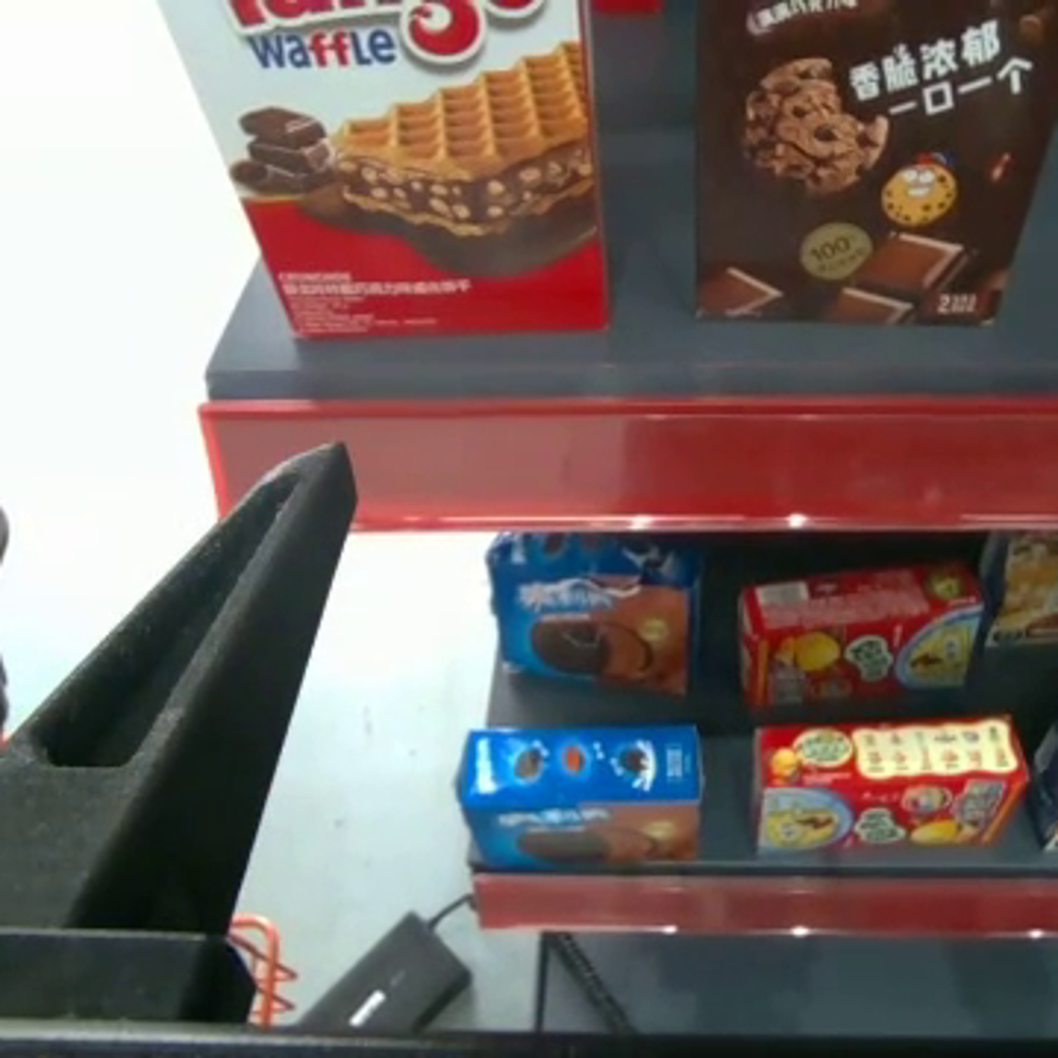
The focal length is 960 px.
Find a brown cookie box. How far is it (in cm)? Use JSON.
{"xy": [889, 163], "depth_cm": 25.3}
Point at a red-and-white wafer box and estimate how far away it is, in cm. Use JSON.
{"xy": [415, 163], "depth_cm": 25.9}
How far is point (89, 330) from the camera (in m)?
1.91
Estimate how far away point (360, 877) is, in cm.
119.6
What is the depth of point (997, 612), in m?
0.67
